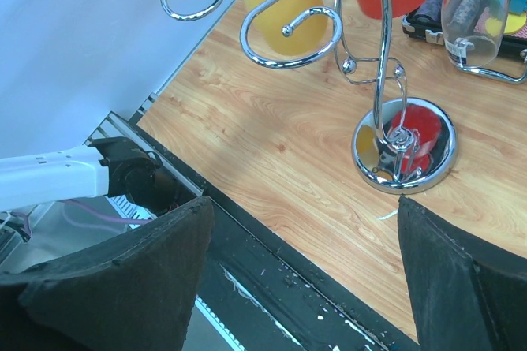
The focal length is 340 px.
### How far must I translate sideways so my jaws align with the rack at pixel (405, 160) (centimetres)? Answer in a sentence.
It's 12.7 cm to the right.

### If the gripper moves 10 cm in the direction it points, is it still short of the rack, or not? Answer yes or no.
Yes

